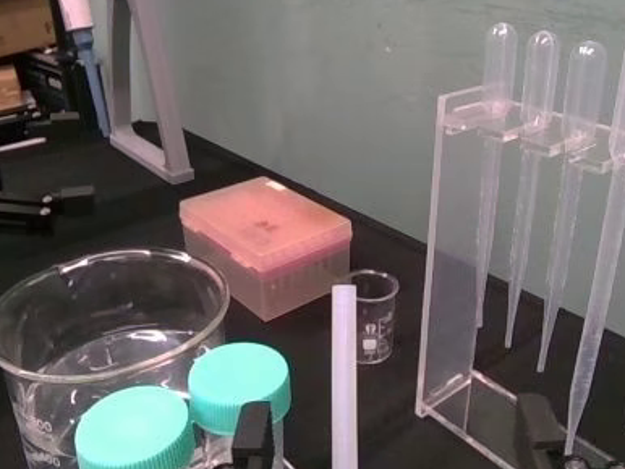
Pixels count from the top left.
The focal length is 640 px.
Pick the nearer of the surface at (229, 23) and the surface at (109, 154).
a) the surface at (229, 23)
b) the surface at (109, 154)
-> b
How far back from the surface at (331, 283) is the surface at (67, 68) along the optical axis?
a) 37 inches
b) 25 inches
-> b
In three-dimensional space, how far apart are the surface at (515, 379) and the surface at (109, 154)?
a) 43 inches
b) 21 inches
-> b
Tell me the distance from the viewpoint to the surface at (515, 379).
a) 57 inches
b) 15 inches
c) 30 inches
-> b
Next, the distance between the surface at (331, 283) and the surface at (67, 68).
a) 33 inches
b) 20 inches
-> a
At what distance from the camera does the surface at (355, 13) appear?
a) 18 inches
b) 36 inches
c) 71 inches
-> b
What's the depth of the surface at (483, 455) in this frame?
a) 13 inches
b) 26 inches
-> a
